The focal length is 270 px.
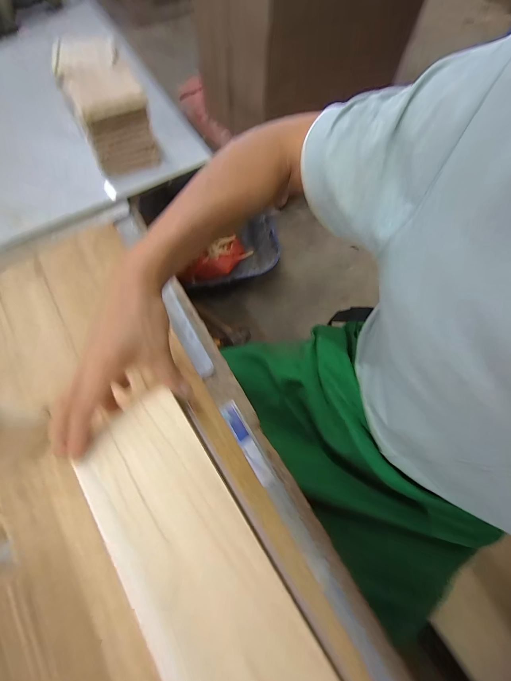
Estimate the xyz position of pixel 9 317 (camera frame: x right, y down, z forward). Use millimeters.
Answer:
(-348, -33, 381)

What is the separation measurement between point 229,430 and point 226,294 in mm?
912

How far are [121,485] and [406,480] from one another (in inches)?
12.67

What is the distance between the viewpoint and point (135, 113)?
39.8cm

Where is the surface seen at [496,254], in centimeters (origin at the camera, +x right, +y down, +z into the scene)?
(13.6, -4.8, 15.2)

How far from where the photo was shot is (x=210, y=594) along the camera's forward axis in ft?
0.64

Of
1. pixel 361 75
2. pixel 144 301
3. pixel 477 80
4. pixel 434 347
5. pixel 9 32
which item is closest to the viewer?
pixel 477 80

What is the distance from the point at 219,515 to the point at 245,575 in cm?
4.3

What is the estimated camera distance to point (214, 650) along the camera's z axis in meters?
0.18

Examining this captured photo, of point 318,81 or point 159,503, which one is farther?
point 318,81

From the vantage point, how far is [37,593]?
0.901 feet

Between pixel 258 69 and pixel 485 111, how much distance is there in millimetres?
1471

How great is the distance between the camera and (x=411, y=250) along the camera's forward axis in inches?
7.57

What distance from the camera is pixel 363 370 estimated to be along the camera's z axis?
1.214 ft

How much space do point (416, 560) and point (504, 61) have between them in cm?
49.9

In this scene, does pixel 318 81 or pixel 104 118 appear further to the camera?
pixel 318 81

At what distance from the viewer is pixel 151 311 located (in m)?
0.23

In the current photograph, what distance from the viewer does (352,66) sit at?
112.6 cm

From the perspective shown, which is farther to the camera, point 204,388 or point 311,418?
point 311,418

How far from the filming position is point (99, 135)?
15.56 inches

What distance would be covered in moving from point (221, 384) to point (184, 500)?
0.540ft

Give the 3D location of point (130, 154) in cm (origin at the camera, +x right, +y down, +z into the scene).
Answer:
(-20.1, -30.0, 43.4)

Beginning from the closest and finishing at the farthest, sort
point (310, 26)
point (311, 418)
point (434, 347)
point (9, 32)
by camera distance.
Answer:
point (434, 347) → point (311, 418) → point (9, 32) → point (310, 26)
